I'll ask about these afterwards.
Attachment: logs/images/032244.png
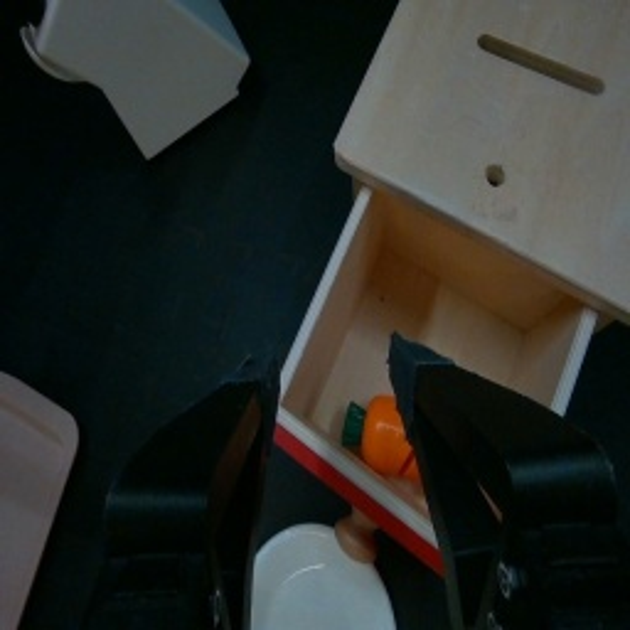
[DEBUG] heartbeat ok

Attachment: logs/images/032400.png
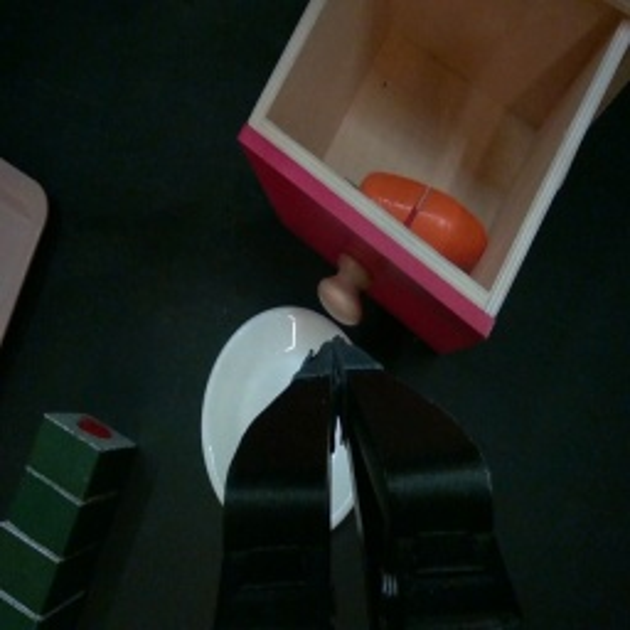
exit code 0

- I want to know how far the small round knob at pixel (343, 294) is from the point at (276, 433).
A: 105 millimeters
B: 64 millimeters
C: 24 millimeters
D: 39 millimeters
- A
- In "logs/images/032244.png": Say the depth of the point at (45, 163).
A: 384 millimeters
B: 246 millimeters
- A
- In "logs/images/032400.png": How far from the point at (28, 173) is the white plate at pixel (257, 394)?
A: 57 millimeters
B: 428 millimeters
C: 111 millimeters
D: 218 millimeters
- D
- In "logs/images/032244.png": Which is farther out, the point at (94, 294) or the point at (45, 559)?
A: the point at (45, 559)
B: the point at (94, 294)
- B
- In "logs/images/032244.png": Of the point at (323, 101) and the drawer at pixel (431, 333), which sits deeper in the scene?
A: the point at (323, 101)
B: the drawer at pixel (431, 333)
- A
